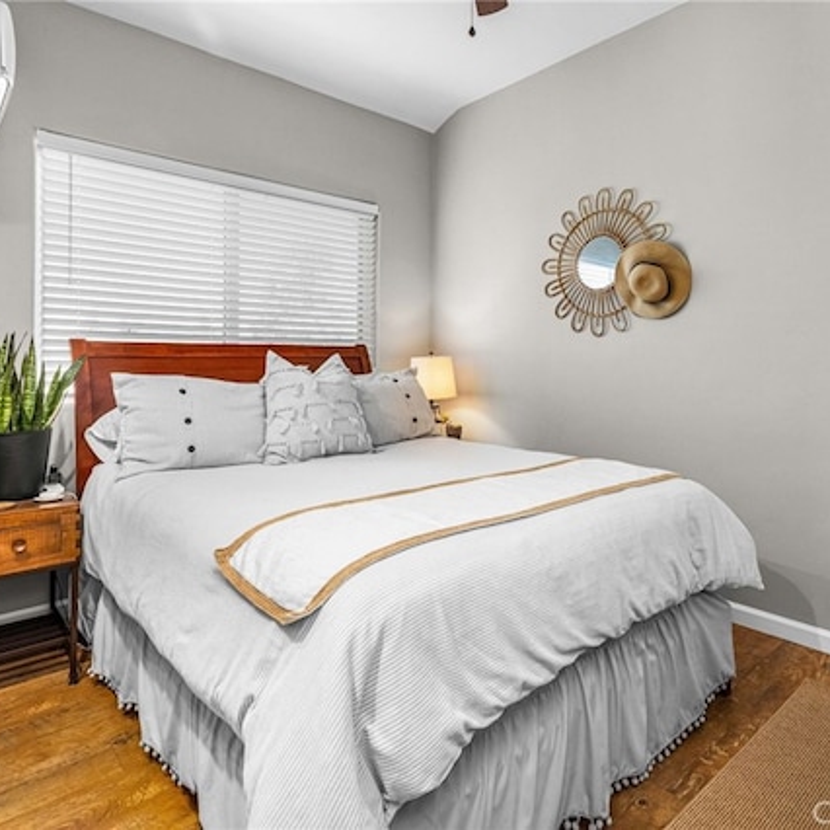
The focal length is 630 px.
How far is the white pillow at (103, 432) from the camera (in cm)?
257.6
